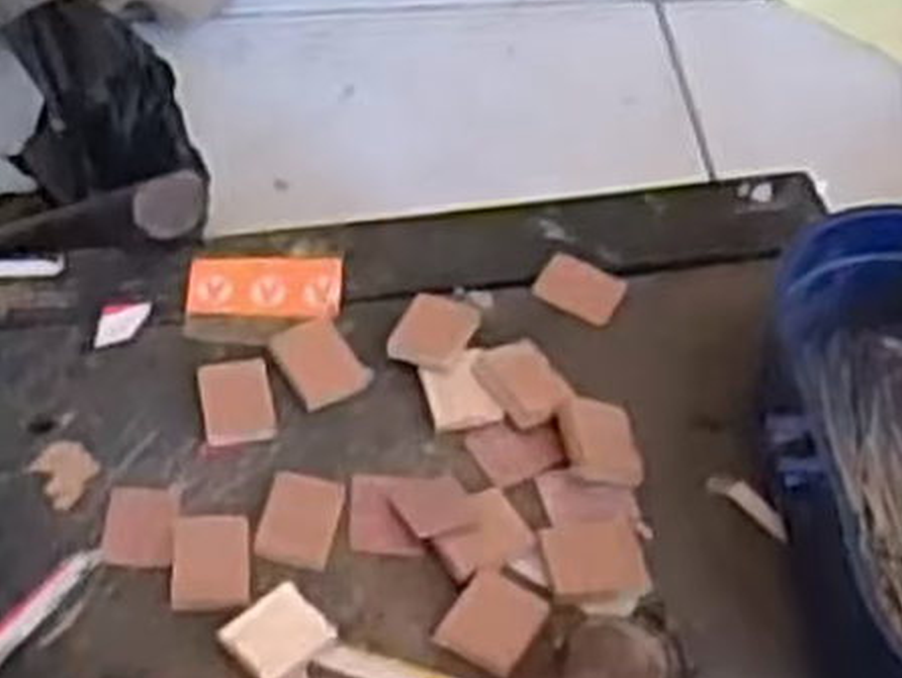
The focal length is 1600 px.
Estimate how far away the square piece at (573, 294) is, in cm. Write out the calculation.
Opposite edges: (541, 270), (617, 309)
Real span ≈ 2.5 cm
Apparent span = sqrt((617 - 541)^2 + (309 - 270)^2) = 85 px
Distance = focal length * real span / apparent span = 1600 * 2.5 / 85 = 47.1 cm
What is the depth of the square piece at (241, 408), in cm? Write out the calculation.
Opposite edges: (230, 360), (244, 444)
Real span ≈ 2.4 cm
Apparent span = sqrt((244 - 230)^2 + (444 - 360)^2) = 85 px
Distance = focal length * real span / apparent span = 1600 * 2.4 / 85 = 45.2 cm
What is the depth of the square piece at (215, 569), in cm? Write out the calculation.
Opposite edges: (210, 514), (210, 613)
Real span ≈ 2.6 cm
Apparent span = 613 - 514 = 99 px
Distance = focal length * real span / apparent span = 1600 * 2.6 / 99 = 42.0 cm
